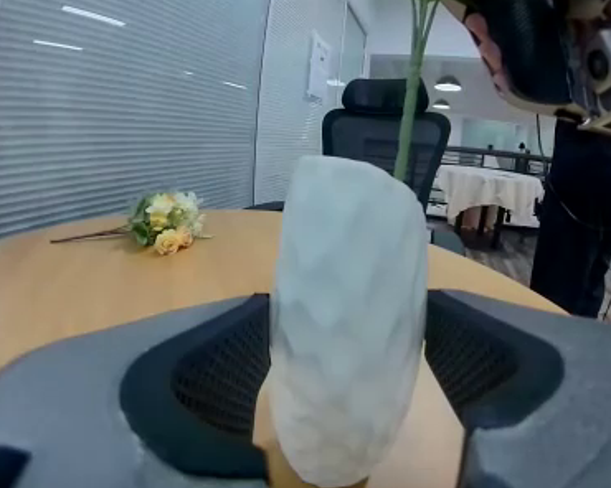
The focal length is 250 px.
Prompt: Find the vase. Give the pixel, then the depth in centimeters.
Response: (345,319), 8.3cm

